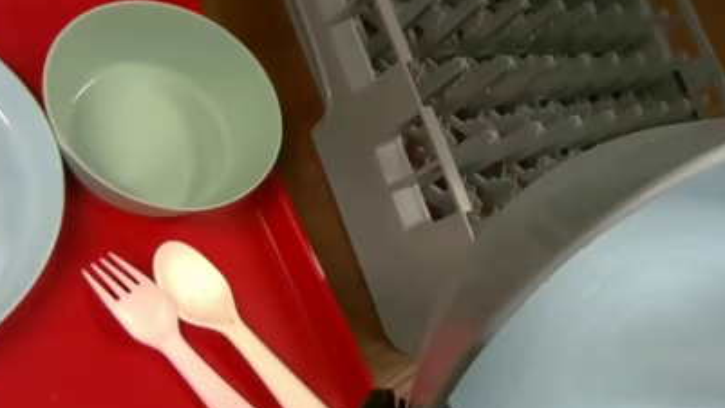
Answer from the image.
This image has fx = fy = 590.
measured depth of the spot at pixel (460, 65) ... 38.0 cm.
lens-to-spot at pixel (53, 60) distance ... 29.0 cm.
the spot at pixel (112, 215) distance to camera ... 32.1 cm.
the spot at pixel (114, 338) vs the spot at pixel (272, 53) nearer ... The spot at pixel (114, 338).
